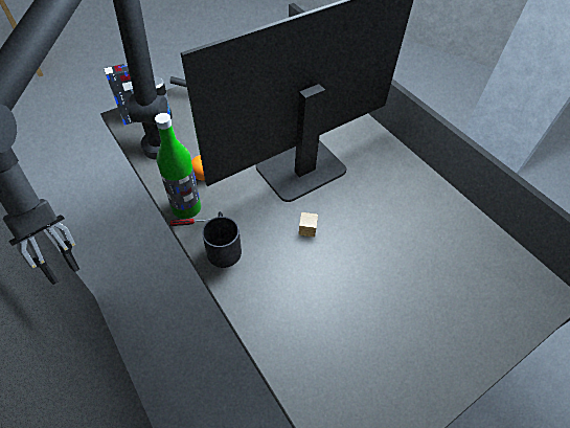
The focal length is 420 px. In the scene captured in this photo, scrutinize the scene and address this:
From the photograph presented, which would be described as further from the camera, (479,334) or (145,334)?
(145,334)

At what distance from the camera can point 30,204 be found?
699 mm

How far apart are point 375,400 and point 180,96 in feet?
3.483

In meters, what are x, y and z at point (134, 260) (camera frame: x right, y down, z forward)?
(-0.746, 0.228, 2.081)

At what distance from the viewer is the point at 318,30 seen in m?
0.863

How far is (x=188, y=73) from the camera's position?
75.9 centimetres

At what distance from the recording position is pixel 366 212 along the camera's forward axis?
3.632 ft

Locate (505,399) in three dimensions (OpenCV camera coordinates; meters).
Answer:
(0.915, 0.767, 1.735)

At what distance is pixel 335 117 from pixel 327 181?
0.566 feet

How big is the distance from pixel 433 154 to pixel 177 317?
1.329 meters

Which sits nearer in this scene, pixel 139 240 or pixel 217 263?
pixel 217 263

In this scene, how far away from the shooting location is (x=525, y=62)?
2105mm

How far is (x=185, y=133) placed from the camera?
49.94 inches

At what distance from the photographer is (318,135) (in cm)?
107.4

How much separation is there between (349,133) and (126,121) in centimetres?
68.2

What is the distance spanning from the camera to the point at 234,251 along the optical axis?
0.966 metres

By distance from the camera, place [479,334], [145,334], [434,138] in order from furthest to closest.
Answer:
[145,334], [434,138], [479,334]
